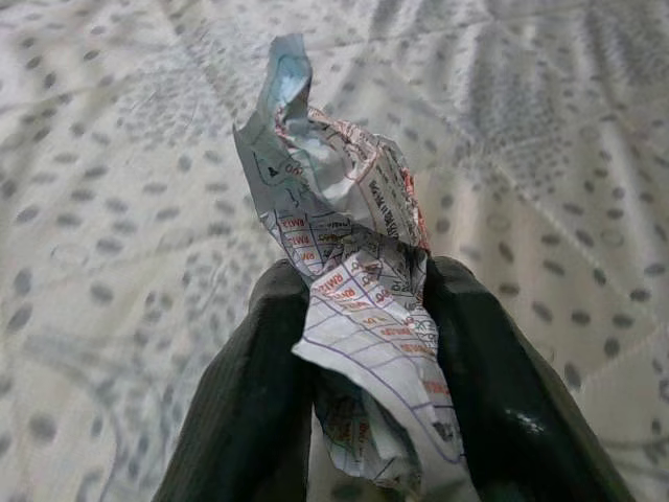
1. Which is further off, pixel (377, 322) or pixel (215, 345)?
pixel (215, 345)
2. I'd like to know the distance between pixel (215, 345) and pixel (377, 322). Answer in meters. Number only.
0.078
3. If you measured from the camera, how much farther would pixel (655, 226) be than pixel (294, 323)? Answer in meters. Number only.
0.120
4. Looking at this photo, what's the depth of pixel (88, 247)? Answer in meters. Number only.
0.144
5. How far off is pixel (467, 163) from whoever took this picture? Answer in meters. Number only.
0.193
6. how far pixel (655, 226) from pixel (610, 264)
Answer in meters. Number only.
0.038
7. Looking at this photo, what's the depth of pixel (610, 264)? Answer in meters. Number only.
0.168
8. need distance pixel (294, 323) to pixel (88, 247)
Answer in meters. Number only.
0.112
